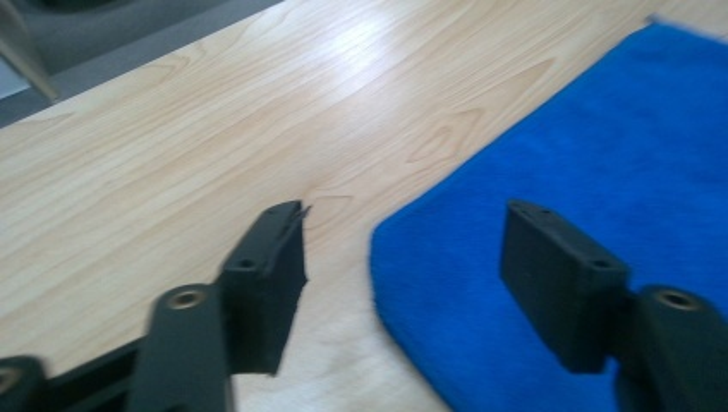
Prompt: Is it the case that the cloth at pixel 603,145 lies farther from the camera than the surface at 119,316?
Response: Yes

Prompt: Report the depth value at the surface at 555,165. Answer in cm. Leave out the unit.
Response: 20.0

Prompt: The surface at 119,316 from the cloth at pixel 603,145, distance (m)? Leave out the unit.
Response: 0.262

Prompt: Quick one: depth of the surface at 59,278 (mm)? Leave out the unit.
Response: 180

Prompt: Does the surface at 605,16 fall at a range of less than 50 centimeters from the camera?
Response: Yes

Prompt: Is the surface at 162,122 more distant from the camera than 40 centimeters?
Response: No

